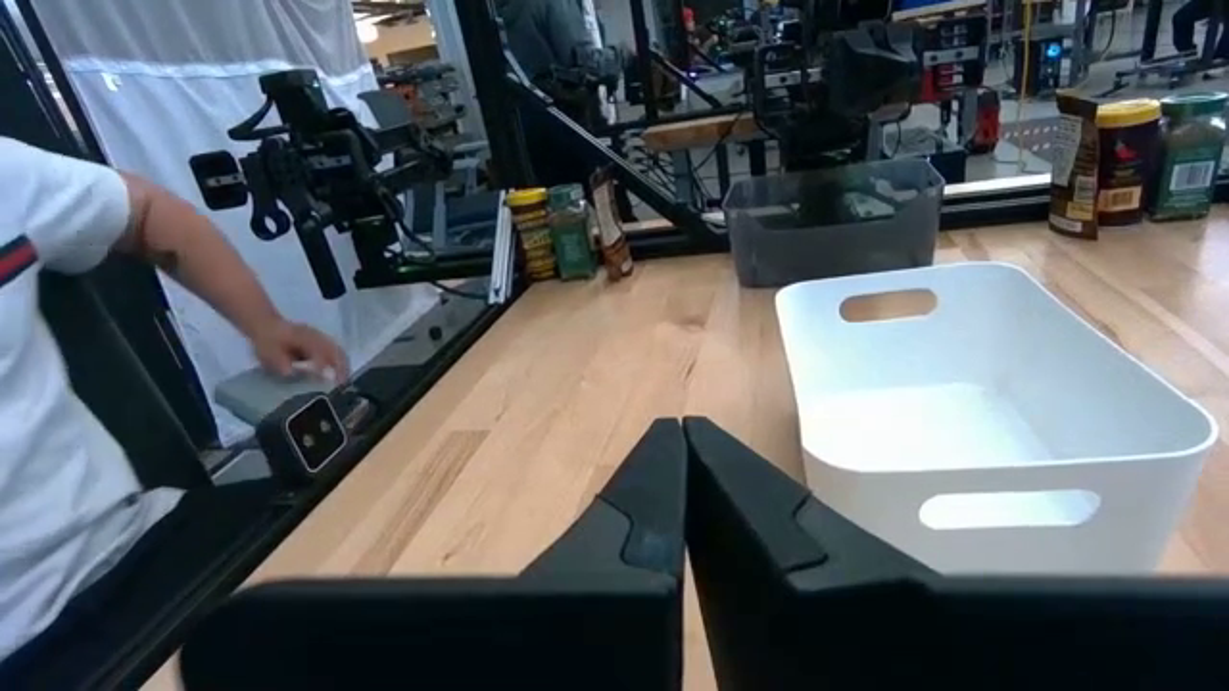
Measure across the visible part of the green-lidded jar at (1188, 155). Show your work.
Physical size: about 10.8 cm
Endpoints: (1181, 217), (1197, 93)
Size in the image = sqrt((1197 - 1181)^2 + (217 - 93)^2) = 125 px
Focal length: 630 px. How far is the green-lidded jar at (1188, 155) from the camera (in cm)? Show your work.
Depth = focal length * physical size / size in the image = 630 * 10.8 / 125 = 54.4 cm
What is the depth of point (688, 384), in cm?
43.8
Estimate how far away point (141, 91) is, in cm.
214.0
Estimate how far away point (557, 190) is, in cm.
70.8
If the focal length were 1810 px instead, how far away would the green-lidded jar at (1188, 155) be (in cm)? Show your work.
Depth = focal length * physical size / size in the image = 1810 * 10.8 / 125 = 156.4 cm
